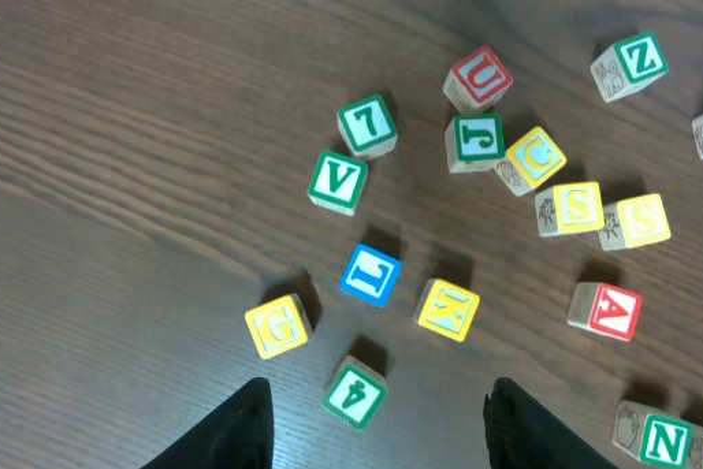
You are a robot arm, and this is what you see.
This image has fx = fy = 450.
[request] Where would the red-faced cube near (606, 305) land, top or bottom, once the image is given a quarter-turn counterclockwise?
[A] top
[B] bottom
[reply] [A] top
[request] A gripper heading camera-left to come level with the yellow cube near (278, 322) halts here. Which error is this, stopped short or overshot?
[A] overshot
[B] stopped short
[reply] [B] stopped short
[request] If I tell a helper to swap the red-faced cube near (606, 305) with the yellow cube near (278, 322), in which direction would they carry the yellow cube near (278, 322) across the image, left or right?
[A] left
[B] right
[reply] [B] right
